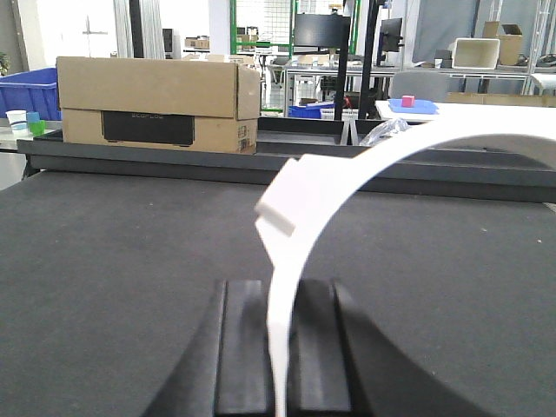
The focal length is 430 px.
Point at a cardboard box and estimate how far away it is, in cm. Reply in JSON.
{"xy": [143, 103], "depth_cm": 107.4}
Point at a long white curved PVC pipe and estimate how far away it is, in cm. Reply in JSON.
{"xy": [311, 187], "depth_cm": 11.5}
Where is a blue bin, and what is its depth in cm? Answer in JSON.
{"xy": [31, 91], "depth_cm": 171.9}
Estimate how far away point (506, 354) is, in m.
0.53
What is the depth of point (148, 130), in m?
1.09
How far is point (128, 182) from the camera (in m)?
1.08
